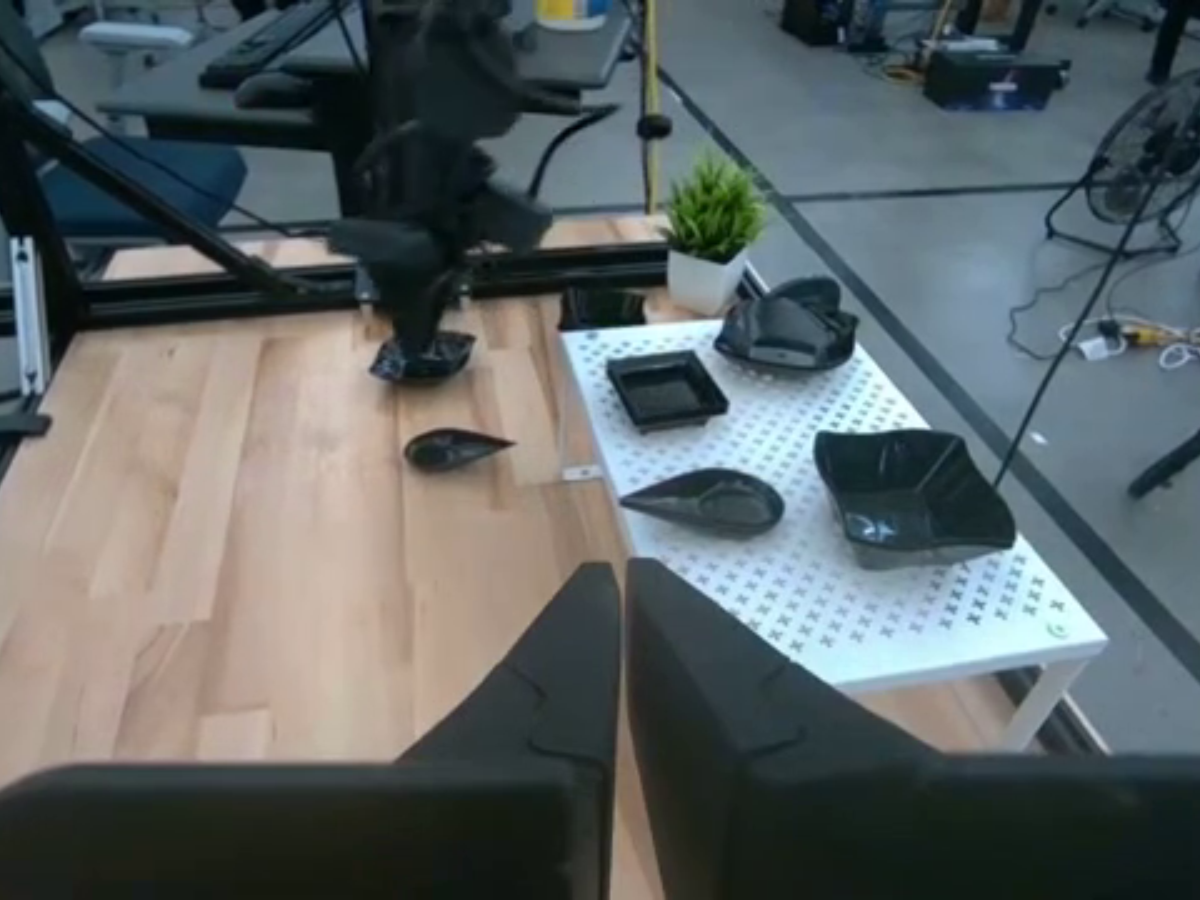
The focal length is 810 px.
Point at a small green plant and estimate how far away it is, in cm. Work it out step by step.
Location: (716, 201)
Edge pixels: (677, 248), (749, 176)
Apparent size = √((749 − 677)² + (248 − 176)²) = 102 px
Physical size ≈ 10.1 cm
Distance = focal length × physical size / apparent size = 810 × 10.1 / 102 = 80.2 cm
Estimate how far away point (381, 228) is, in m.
0.494
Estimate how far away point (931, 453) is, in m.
0.447
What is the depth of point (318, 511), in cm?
65.2
